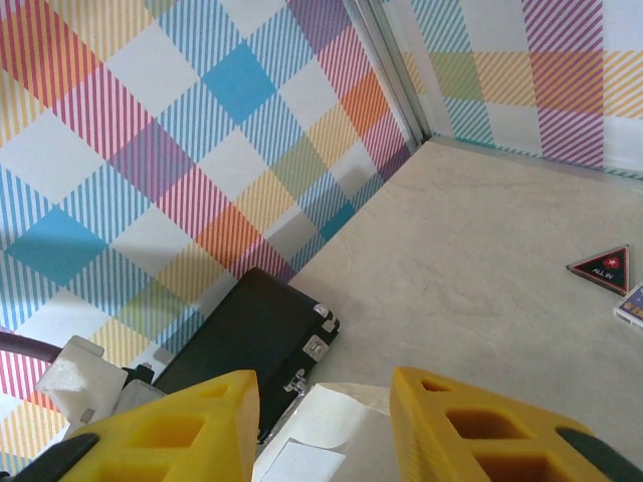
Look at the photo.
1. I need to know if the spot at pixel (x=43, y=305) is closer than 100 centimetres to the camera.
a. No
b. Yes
b
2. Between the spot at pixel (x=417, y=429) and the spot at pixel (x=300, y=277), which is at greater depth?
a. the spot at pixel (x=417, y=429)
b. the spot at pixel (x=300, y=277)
b
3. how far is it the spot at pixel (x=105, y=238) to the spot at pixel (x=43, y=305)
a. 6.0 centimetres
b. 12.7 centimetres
b
